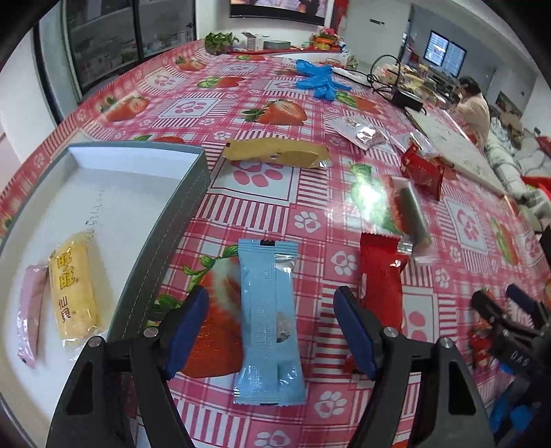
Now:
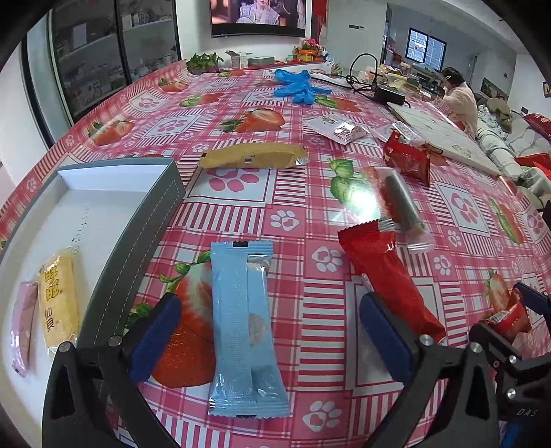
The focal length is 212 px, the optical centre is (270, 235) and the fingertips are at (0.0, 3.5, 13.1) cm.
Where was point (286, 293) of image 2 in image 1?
[306, 293]
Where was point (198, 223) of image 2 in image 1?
[223, 216]
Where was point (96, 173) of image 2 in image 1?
[113, 154]
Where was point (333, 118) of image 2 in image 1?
[355, 120]
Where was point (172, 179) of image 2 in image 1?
[201, 170]
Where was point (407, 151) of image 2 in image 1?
[423, 165]
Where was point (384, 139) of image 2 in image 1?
[401, 148]
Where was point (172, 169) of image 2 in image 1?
[202, 159]
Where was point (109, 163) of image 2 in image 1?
[128, 144]
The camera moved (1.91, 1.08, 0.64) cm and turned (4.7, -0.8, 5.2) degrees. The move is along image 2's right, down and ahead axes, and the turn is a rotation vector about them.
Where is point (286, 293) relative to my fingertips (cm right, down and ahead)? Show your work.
Same point in image 1: (306, 293)
Lens distortion: small
Corrected for the turn = (306, 293) rotated by (-4.7, 0.8, -5.2) degrees = (316, 309)
Shift in x = 316 − 286 = 30 px
Pixels from centre = 316 − 270 = 46 px
Depth = (focal length × move right − pixels from centre × move ahead) / shift = (212 × 1.91 − 46 × 0.64) / 30 = (404.92 − 29.44) / 30 = 375.48 / 30 = 12.5 cm
Right of the camera ≈ 1.0 cm
Down from the camera ≈ 3.6 cm
Offset = (right, down, depth) − fingertips = (1.0, 3.6, 12.5) − (0.0, 3.5, 13.1) = (1.0, 0.1, -0.6) cm
Between the fingers? yes
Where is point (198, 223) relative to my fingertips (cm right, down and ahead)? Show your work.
Same point in image 1: (223, 216)
Lens distortion: small
Corrected for the turn = (223, 216) rotated by (-4.7, 0.8, -5.2) degrees = (226, 238)
Shift in x = 226 − 198 = 28 px
Pixels from centre = 226 − 270 = -44 px
Depth = (focal length × move right − pixels from centre × move ahead) / shift = (212 × 1.91 − (-44) × 0.64) / 28 = (404.92 − (-28.16)) / 28 = 433.08 / 28 = 15.5 cm
Right of the camera ≈ -5.5 cm
Down from the camera ≈ -0.9 cm
Offset = (right, down, depth) − fingertips = (-5.5, -0.9, 15.5) − (0.0, 3.5, 13.1) = (-5.5, -4.4, 2.4) cm
Between the fingers? no
